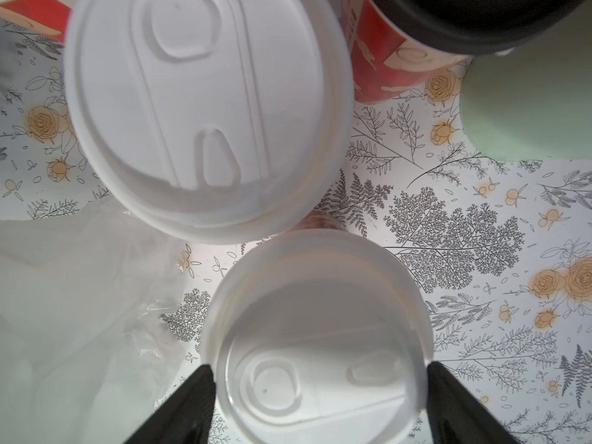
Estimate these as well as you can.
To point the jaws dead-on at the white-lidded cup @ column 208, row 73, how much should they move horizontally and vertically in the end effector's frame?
Left by 3.0 centimetres / up by 8.9 centimetres
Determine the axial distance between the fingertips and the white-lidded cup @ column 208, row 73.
2.1 centimetres
